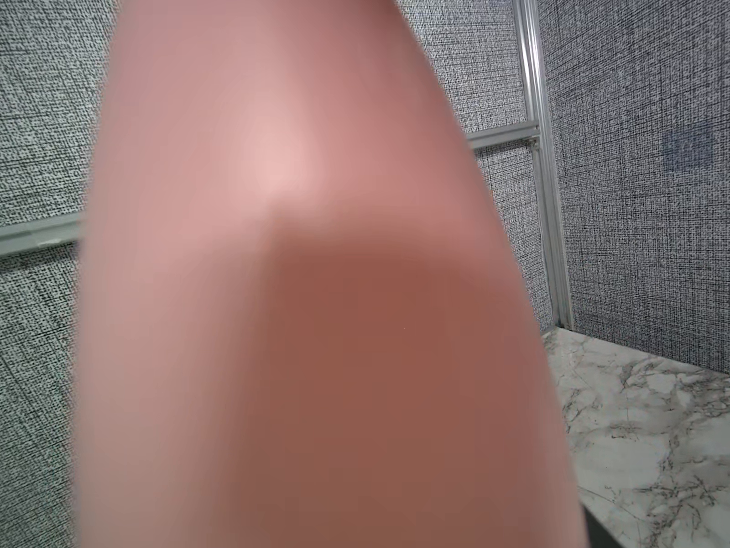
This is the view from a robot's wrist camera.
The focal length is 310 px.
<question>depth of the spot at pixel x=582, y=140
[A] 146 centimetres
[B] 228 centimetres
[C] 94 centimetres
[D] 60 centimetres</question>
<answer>D</answer>
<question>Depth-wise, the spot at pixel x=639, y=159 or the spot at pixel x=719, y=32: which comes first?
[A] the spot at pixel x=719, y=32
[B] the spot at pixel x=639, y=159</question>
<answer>A</answer>
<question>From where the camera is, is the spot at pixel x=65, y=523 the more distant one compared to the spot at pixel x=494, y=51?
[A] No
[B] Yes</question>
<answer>A</answer>
